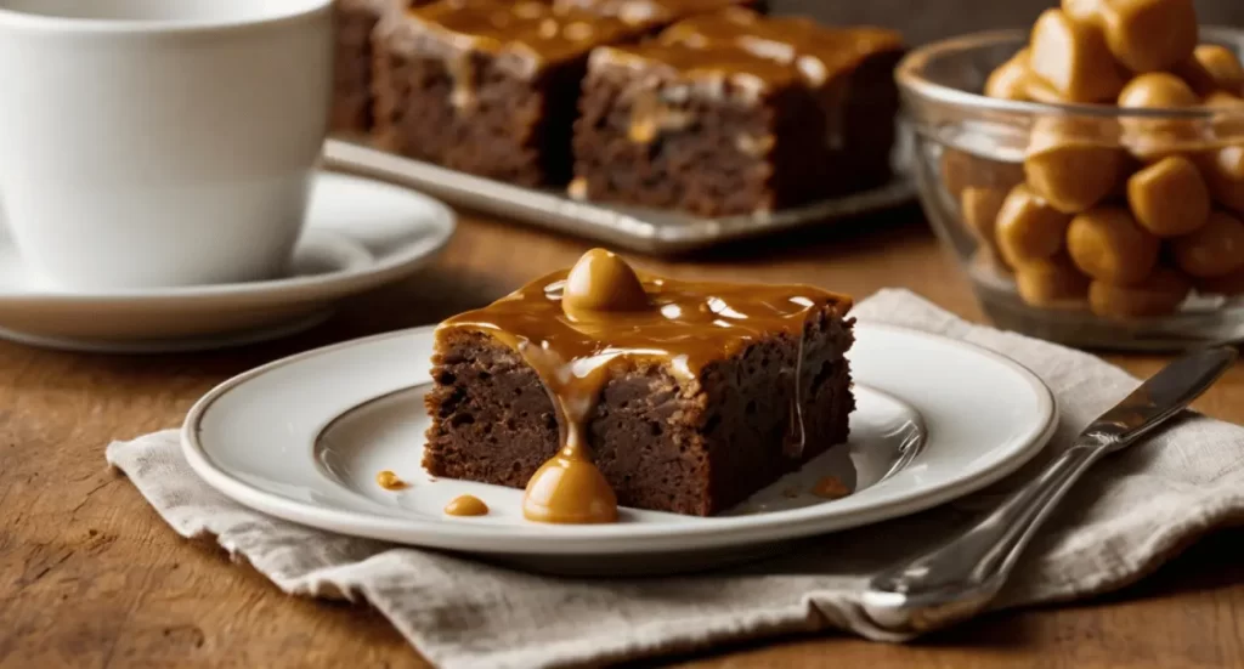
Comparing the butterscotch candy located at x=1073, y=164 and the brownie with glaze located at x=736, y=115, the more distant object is the brownie with glaze.
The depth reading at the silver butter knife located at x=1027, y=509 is 463 mm.
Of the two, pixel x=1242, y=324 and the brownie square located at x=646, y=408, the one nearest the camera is the brownie square located at x=646, y=408.
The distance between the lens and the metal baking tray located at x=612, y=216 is 696 mm.
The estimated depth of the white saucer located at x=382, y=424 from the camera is 528 mm.
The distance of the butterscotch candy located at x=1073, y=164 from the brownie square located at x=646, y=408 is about 141 mm.
